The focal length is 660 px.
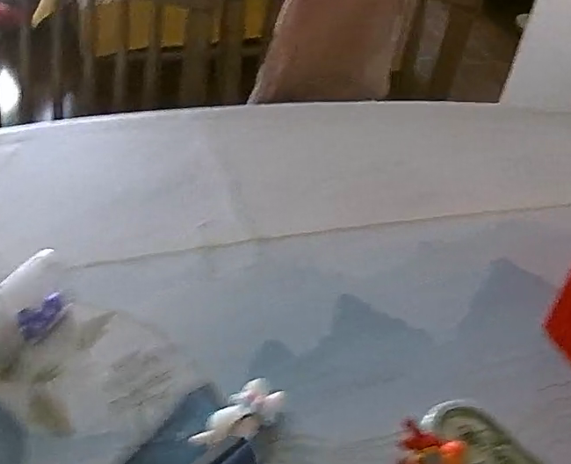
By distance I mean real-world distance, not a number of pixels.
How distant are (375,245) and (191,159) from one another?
0.541 feet

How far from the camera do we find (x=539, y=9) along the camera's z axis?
112.2 centimetres

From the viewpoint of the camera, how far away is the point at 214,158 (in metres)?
0.528

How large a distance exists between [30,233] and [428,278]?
282 millimetres

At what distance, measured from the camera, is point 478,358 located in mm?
396

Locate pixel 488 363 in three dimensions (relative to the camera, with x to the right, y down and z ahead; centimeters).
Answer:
(12.6, 8.2, 39.3)

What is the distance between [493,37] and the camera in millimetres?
2884

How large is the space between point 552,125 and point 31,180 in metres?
0.510

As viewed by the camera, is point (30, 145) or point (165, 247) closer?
point (165, 247)

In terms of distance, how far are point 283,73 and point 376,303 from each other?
0.668m

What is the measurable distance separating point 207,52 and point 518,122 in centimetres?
46.8

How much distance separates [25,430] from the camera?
1.075ft

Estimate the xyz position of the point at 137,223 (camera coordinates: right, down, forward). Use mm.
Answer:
(-105, -7, 460)

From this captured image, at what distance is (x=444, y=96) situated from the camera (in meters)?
1.133

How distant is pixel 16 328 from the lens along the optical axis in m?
0.346

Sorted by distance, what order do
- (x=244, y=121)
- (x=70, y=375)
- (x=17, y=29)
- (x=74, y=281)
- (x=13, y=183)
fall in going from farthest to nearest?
(x=17, y=29) > (x=244, y=121) > (x=13, y=183) > (x=74, y=281) > (x=70, y=375)

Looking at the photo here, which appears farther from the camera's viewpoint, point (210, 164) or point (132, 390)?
point (210, 164)

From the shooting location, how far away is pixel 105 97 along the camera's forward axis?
69.81 inches

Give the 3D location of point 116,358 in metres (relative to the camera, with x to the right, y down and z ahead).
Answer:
(-0.100, 0.070, 0.370)

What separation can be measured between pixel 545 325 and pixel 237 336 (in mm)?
205

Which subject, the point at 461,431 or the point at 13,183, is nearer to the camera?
the point at 461,431

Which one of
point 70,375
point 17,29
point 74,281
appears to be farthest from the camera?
point 17,29

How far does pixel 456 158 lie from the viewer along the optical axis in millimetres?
572
